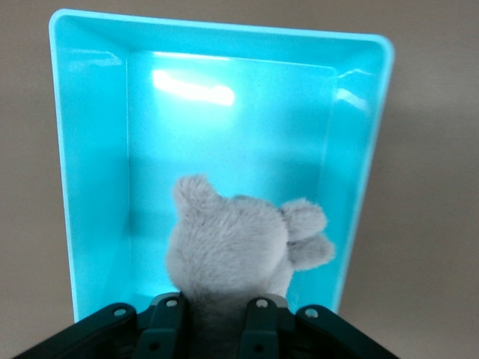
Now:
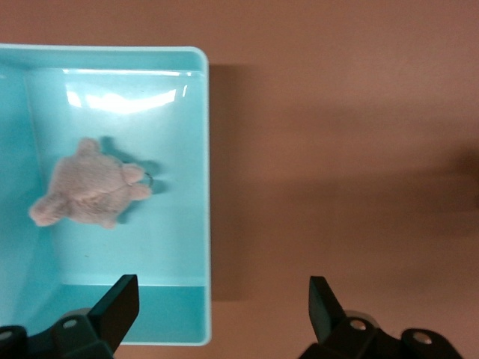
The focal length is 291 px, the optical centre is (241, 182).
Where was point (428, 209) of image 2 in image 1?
out of view
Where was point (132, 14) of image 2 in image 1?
out of view
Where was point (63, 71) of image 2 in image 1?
[171, 55]
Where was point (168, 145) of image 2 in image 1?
[279, 151]
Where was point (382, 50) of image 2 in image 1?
out of view
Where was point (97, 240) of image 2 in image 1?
hidden
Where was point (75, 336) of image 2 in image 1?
on the gripper
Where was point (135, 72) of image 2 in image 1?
[254, 62]
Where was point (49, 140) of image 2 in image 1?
[143, 133]
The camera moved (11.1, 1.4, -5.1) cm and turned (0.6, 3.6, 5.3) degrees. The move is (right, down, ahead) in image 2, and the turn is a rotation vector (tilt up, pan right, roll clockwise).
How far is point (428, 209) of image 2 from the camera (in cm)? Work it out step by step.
Match in image 1: out of view, so can't triangulate
Estimated depth ≈ 40.4 cm
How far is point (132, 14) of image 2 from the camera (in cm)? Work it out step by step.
Match in image 1: out of view, so can't triangulate
Estimated depth ≈ 32.9 cm
